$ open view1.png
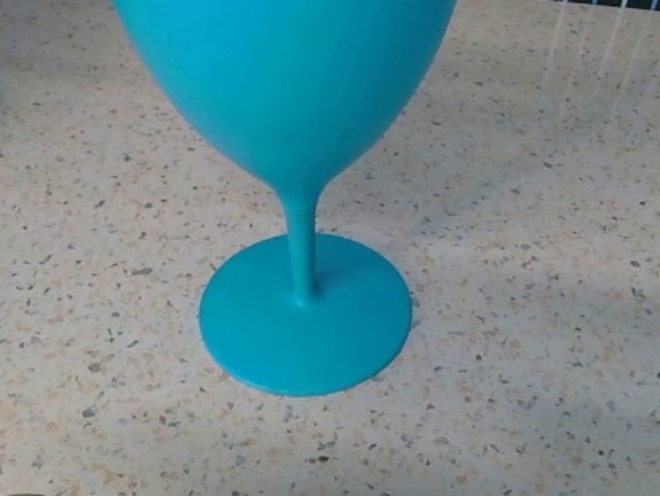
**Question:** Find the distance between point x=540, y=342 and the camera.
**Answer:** 211 mm

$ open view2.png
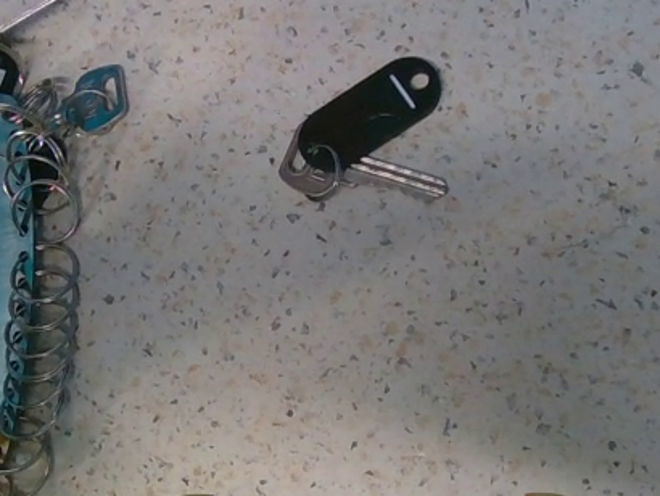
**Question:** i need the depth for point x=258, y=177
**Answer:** 210 mm

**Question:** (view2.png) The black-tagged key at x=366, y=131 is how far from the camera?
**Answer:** 197 mm

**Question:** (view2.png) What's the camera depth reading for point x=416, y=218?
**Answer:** 190 mm

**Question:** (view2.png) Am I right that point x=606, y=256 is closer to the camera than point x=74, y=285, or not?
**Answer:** Yes

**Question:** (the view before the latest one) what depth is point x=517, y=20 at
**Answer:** 393 mm

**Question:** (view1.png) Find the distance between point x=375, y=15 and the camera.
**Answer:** 117 mm

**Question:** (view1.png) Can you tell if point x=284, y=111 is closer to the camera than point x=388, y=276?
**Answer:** Yes

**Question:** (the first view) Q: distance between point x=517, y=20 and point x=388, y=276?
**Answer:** 241 mm

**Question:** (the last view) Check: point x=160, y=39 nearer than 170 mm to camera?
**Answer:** No

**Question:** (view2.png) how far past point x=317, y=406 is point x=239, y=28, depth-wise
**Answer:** 40 mm

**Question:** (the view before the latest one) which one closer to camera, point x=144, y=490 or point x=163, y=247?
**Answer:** Point x=144, y=490

